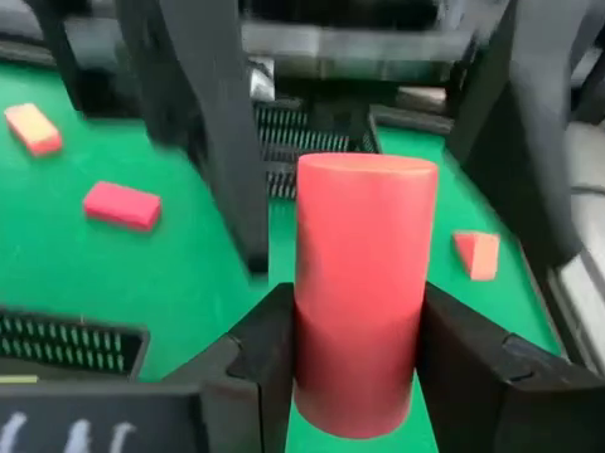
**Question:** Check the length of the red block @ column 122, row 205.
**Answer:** Best guess, 6.5 centimetres.

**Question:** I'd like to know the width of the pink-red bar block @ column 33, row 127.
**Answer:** Maybe 3.5 centimetres.

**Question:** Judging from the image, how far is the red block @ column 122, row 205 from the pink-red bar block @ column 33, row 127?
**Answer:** I'd say 14.5 centimetres.

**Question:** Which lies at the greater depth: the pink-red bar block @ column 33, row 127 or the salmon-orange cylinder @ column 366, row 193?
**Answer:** The pink-red bar block is further away.

